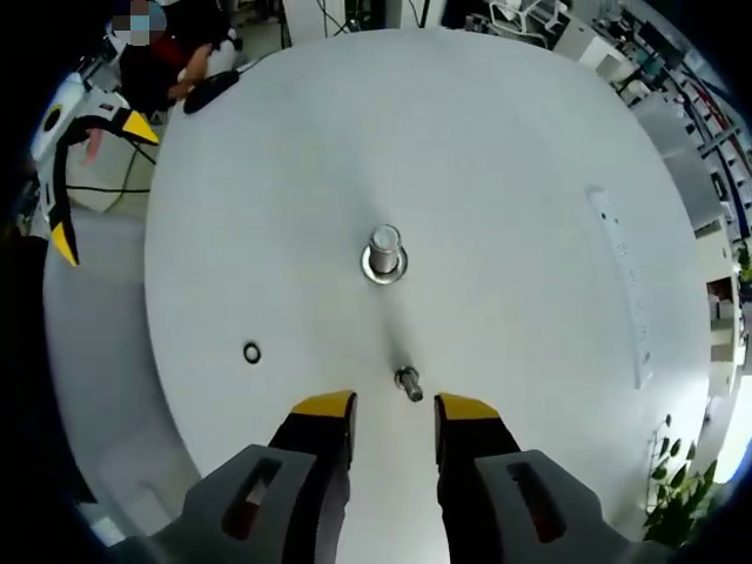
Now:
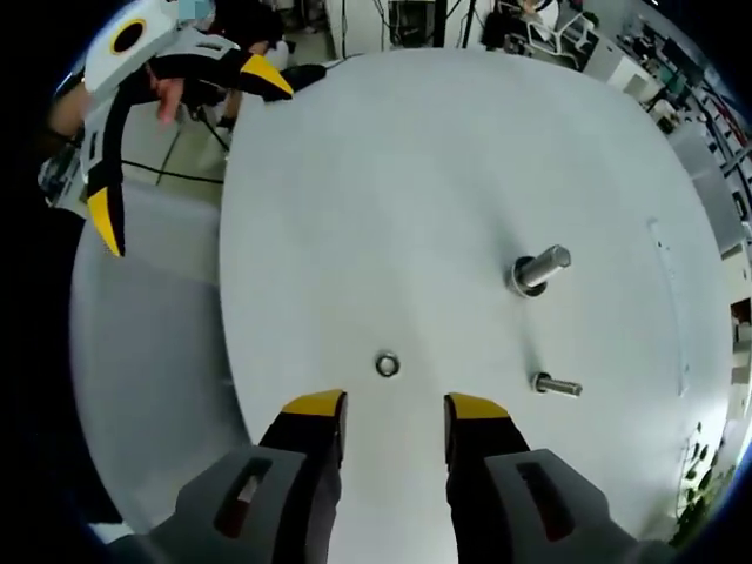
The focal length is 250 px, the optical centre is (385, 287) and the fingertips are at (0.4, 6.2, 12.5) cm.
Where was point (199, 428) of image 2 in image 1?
[140, 414]
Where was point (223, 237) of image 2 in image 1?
[148, 249]
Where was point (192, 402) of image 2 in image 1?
[134, 392]
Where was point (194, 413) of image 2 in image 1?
[136, 401]
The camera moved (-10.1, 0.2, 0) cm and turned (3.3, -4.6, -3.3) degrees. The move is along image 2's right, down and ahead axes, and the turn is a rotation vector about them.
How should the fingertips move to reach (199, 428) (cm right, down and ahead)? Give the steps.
Same point in image 1: (140, 414)
Lens distortion: too large to triangulate
Depth by eye ≈ 16.4 cm
Right of the camera ≈ -18.3 cm
Down from the camera ≈ 13.9 cm
Offset = (right, down, depth) - fingertips = (-18.3, 13.9, 16.4) - (0.4, 6.2, 12.5) = (-18.7, 7.7, 3.9) cm
Would closing now pinch that exact spot? no
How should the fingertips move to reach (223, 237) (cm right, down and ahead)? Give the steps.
Same point in image 1: (148, 249)
Lens distortion: too large to triangulate
Depth by eye ≈ 22.7 cm
Right of the camera ≈ -17.6 cm
Down from the camera ≈ -5.4 cm
Offset = (right, down, depth) - fingertips = (-17.6, -5.4, 22.7) - (0.4, 6.2, 12.5) = (-18.0, -11.6, 10.2) cm
Would closing now pinch that exact spot? no
